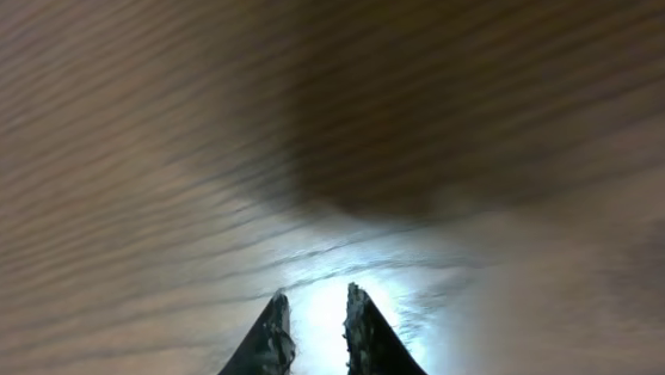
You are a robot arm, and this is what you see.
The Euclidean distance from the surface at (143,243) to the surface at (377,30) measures 0.11 meters.
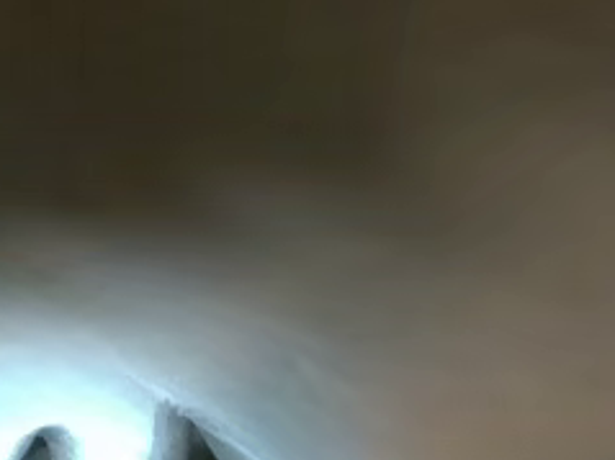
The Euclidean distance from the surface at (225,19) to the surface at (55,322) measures 0.06 meters.
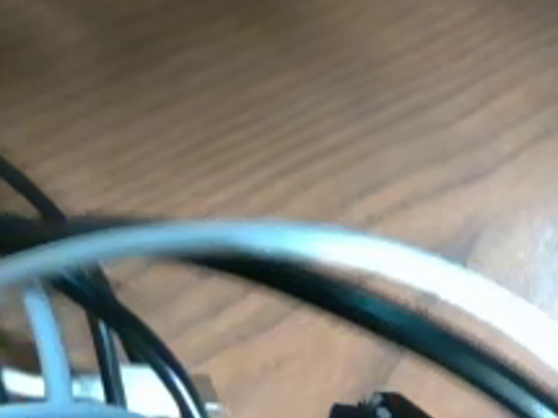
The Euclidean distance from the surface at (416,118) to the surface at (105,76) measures 0.11 meters.
